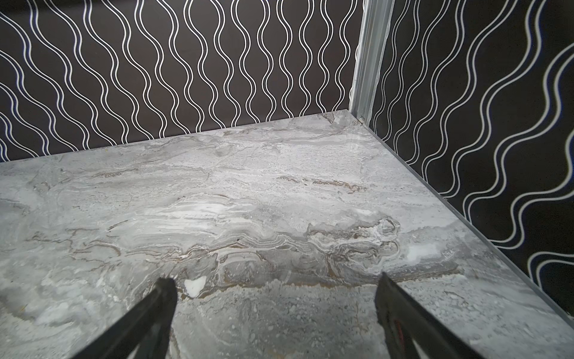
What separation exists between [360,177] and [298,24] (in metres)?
0.30

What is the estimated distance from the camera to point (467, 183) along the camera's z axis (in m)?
0.28

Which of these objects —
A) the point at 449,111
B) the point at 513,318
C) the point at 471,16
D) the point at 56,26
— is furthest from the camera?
the point at 56,26

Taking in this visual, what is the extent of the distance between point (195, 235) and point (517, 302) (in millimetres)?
311

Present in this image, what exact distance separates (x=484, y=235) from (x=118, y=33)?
0.65 m

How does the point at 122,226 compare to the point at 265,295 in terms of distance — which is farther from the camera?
the point at 122,226

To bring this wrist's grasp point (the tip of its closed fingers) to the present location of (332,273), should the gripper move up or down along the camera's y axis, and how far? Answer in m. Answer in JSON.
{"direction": "down", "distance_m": 0.036}

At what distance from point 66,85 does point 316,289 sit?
1.806 feet

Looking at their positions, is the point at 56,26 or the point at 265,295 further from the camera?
the point at 56,26

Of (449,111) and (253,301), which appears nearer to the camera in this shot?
(253,301)

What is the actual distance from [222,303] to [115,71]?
446mm

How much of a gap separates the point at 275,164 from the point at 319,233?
139mm

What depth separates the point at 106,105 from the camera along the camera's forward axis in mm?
412

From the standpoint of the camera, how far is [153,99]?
421 millimetres

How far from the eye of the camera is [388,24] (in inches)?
14.86

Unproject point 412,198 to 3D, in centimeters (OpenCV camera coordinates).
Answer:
(16.9, 2.4, 25.7)

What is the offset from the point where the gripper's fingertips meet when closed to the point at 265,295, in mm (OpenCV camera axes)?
(-15, 50, 90)

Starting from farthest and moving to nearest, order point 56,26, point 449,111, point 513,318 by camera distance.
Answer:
point 56,26 → point 449,111 → point 513,318

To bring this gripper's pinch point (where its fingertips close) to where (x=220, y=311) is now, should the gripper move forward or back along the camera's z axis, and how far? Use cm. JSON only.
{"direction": "forward", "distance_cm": 8.3}

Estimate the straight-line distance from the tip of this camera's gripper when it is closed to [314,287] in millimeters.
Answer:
107

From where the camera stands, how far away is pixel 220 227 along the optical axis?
0.24m

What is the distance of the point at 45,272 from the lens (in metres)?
0.22

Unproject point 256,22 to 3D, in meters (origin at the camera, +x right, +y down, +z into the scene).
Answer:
(-0.046, -0.272, 0.379)

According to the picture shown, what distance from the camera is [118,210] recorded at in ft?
0.92

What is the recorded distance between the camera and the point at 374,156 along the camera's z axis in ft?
1.08

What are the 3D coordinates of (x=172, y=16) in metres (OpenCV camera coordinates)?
(-0.192, -0.266, 0.356)

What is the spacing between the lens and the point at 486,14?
0.22 meters
